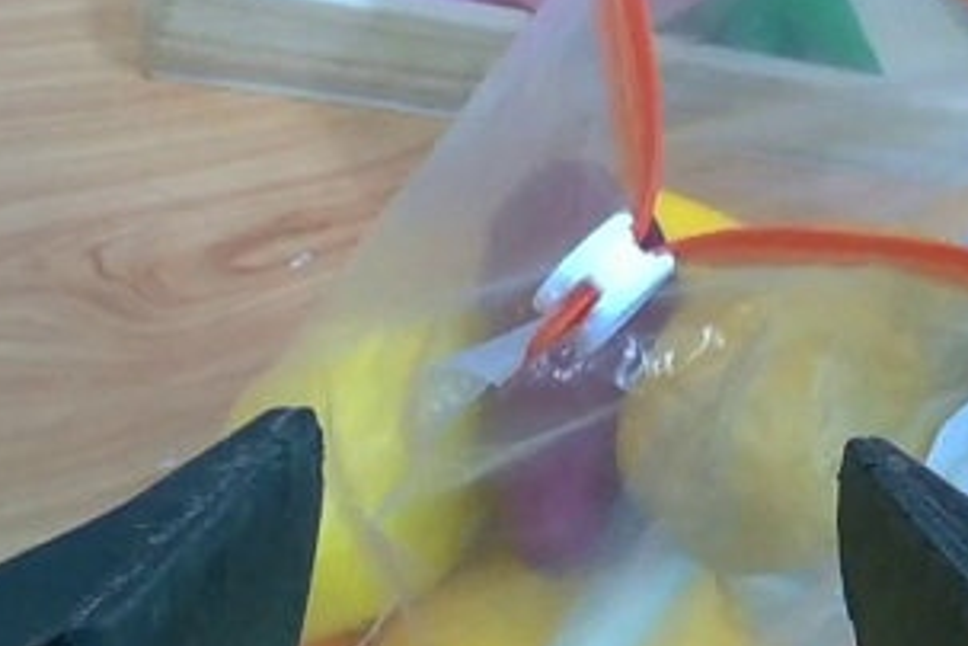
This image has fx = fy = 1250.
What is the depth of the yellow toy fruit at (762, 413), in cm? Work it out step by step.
Actual span ≈ 6.2 cm
Opposite edges: (664, 525), (886, 274)
Apparent span = √((886 - 664)² + (525 - 274)²) = 335 px
Distance from the camera = focal length · actual span / apparent span = 1250 · 6.2 / 335 = 23.1 cm
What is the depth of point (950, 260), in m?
0.206
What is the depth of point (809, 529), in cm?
22.9
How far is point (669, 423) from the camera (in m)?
0.222
